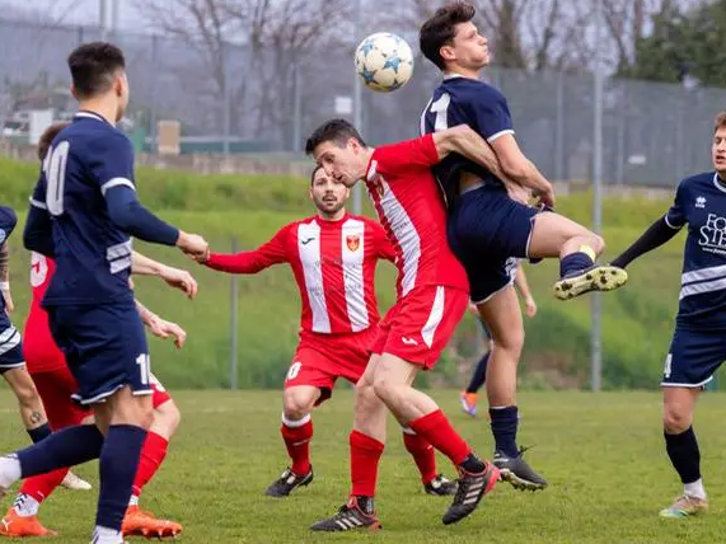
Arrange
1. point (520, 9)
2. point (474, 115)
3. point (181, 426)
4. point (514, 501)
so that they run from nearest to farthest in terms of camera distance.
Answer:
point (474, 115), point (514, 501), point (181, 426), point (520, 9)

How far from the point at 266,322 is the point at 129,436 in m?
34.1

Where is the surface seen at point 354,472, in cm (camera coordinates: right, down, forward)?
(-4, 94, 1578)

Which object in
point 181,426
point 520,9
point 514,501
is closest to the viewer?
point 514,501

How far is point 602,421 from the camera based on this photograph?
32601mm

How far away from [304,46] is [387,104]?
5.07 feet

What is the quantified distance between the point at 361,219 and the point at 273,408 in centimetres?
1537

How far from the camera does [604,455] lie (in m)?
24.7

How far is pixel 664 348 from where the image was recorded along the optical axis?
50330mm

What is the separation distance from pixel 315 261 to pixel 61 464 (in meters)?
6.09

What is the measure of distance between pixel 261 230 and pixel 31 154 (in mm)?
4045

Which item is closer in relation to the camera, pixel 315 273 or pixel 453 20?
pixel 453 20

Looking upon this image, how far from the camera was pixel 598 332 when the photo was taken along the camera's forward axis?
46.9m

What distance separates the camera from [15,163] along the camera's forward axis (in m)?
47.2

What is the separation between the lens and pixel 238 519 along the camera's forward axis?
16458 mm

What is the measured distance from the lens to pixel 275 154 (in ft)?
167

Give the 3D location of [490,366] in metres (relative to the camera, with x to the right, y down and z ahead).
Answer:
(0.64, 0.48, 16.90)

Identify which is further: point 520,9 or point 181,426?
point 520,9

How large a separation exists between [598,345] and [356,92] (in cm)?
541

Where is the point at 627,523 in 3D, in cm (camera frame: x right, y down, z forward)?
(131, 125, 1660)

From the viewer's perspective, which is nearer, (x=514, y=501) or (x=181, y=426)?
(x=514, y=501)

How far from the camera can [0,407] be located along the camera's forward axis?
3363 cm

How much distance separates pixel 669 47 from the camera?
5924 cm
